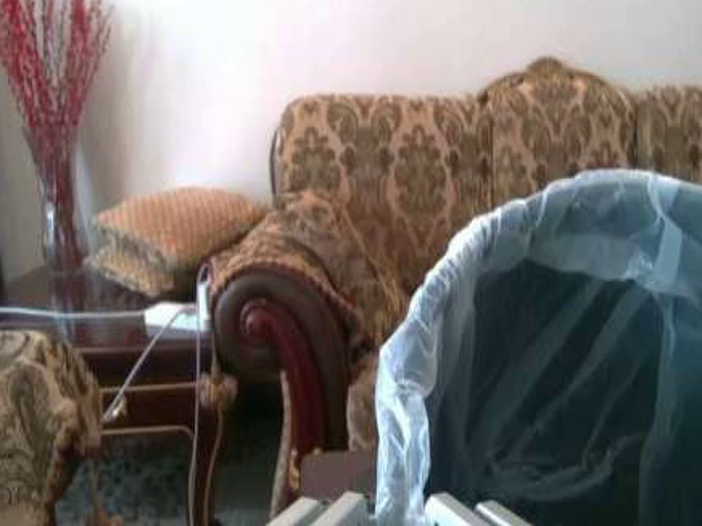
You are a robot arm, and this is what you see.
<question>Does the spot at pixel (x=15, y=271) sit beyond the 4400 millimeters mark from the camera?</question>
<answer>No.</answer>
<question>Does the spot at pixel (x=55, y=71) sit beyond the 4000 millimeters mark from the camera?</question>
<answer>No.</answer>
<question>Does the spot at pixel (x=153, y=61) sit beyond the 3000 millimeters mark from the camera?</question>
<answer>No.</answer>
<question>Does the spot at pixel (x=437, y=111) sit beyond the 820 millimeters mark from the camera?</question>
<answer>Yes.</answer>
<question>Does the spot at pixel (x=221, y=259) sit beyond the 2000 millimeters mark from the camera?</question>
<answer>No.</answer>
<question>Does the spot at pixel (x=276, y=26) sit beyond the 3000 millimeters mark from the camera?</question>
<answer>No.</answer>
